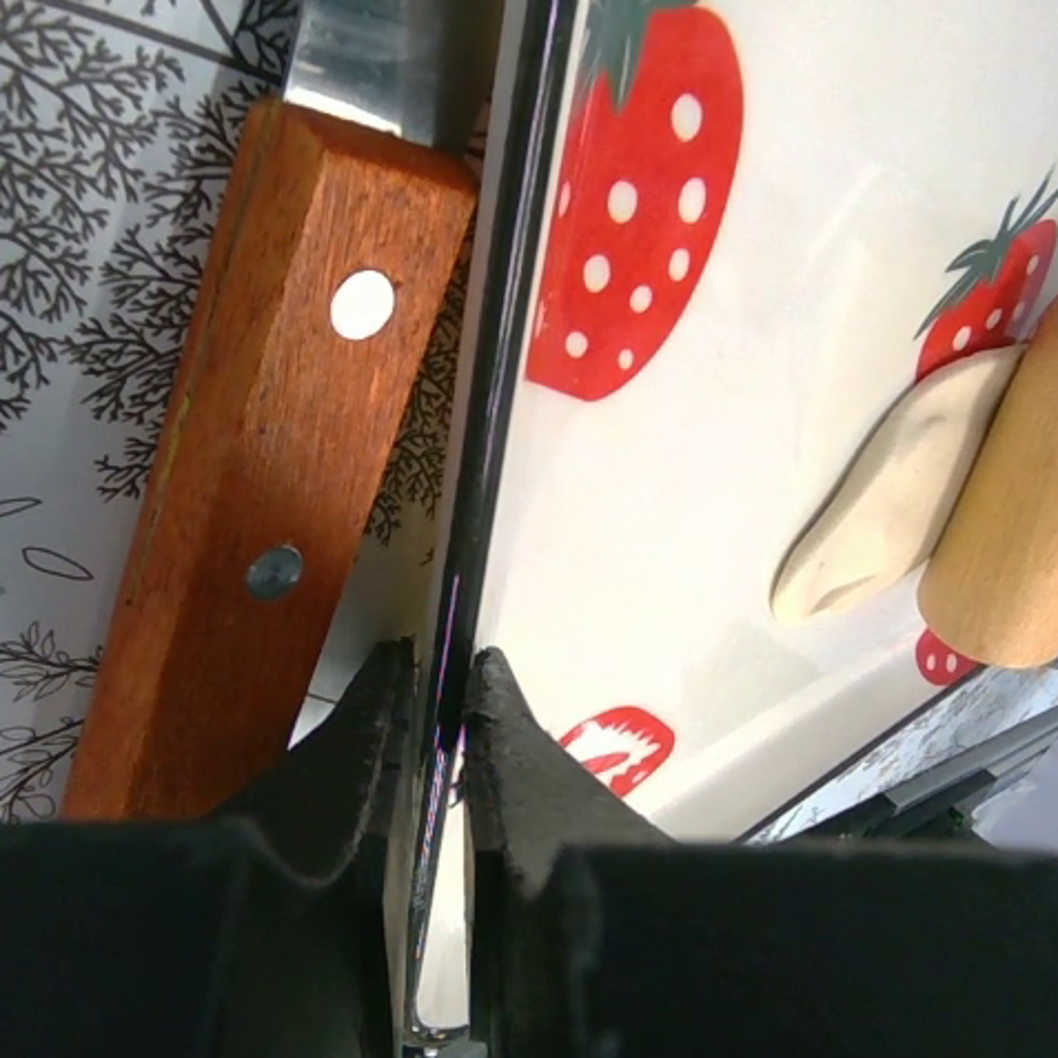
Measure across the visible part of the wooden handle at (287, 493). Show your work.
True size ≈ 2.3 cm
Endpoints: (159, 454), (367, 518)
Size in pixels = sqrt((367 - 159)^2 + (518 - 454)^2) = 218 px
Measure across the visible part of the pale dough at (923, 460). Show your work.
True size ≈ 7.4 cm
Endpoints: (817, 616), (1000, 349)
Size in pixels = sqrt((1000 - 817)^2 + (616 - 349)^2) = 324 px
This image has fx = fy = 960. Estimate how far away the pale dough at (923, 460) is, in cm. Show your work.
Distance = focal length * true size / size in pixels = 960 * 7.4 / 324 = 21.9 cm
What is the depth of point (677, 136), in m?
0.119
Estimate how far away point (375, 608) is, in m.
0.140
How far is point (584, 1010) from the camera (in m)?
0.032
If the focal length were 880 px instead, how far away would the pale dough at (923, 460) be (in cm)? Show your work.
Distance = focal length * true size / size in pixels = 880 * 7.4 / 324 = 20.1 cm
